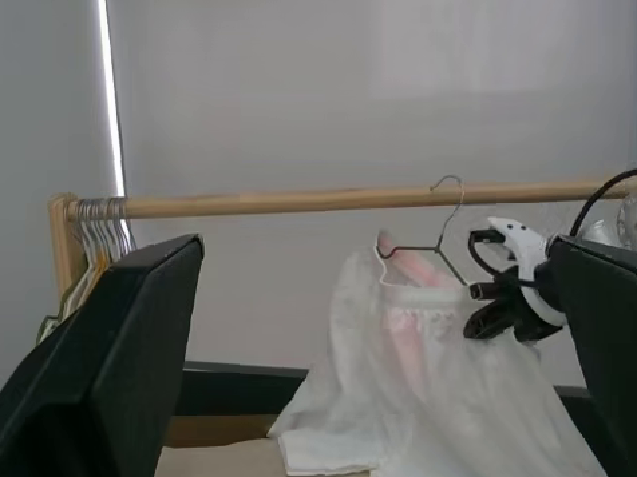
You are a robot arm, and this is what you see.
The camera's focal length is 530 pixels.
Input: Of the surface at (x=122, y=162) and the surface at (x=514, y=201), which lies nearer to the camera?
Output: the surface at (x=514, y=201)
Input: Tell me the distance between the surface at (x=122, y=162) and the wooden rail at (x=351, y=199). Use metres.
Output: 0.788 meters
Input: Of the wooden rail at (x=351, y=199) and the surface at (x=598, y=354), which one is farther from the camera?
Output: the wooden rail at (x=351, y=199)
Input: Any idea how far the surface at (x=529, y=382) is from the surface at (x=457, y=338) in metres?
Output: 0.084 meters
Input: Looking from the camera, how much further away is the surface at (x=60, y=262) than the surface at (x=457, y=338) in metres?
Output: 0.113 meters
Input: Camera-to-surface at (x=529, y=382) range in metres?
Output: 0.538 meters
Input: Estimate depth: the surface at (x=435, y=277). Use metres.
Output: 0.621 meters
